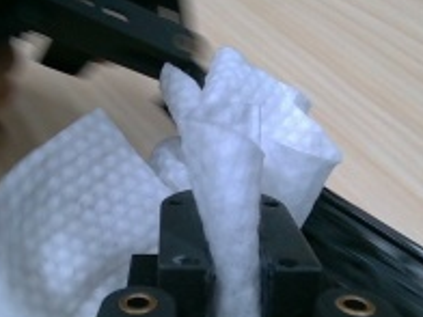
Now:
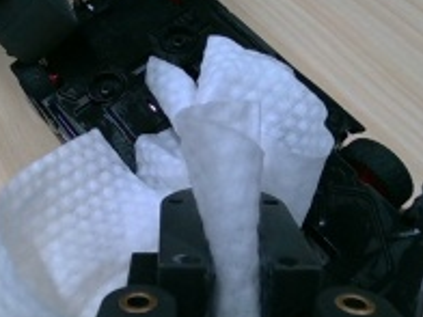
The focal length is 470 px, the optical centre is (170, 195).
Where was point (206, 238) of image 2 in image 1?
on the gripper
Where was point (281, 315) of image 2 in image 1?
on the gripper
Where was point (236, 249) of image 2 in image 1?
moved
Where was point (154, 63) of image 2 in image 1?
moved
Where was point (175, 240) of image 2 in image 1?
on the gripper
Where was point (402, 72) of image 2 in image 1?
out of view
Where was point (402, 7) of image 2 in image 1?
out of view
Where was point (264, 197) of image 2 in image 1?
moved
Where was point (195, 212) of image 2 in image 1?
on the gripper
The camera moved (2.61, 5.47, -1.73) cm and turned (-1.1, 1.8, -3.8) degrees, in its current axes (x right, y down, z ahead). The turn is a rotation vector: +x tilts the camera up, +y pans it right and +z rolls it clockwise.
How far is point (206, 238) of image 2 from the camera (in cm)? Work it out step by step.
In image 1: it moves with the camera, so can't triangulate
Depth ≈ 8.5 cm
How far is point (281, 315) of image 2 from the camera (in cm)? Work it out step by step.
In image 1: it moves with the camera, so can't triangulate
Depth ≈ 7.4 cm
